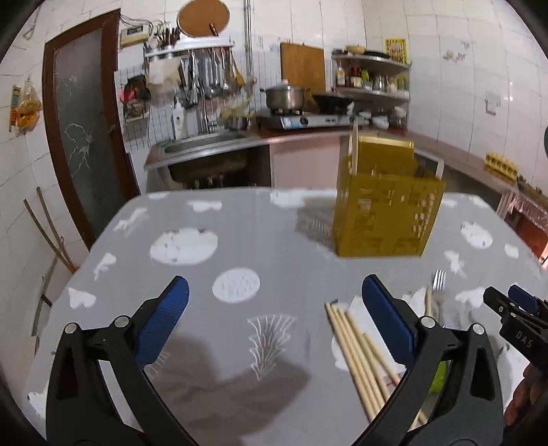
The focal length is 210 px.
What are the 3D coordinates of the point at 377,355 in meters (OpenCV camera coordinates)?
(0.108, 0.142, 0.167)

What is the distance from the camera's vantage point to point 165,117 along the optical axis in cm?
117.3

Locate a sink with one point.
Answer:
[205, 144]

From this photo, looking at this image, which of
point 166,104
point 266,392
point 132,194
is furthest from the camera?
point 132,194

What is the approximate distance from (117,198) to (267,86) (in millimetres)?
1401

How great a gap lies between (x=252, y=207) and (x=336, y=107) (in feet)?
4.14

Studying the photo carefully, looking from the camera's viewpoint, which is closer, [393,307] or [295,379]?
[393,307]

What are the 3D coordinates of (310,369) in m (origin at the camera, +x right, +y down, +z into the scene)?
(0.035, 0.148, 0.167)

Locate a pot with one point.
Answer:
(286, 96)

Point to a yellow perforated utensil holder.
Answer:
[388, 213]

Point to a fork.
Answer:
(438, 284)

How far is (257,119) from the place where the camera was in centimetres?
132.8

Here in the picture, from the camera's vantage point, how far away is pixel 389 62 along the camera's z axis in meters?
1.27

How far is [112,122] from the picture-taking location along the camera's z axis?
99.1cm

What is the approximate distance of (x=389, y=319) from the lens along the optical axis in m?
0.07

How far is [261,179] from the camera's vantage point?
1224 millimetres

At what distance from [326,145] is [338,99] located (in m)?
0.38

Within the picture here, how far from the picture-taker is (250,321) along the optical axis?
0.714ft

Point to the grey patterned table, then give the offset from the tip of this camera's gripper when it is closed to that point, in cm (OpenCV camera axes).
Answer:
[239,240], offset (-5.6, 0.0, 21.0)

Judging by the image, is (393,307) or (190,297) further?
(190,297)

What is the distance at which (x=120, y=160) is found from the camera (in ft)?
3.75

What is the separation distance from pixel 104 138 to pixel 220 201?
127.4 cm
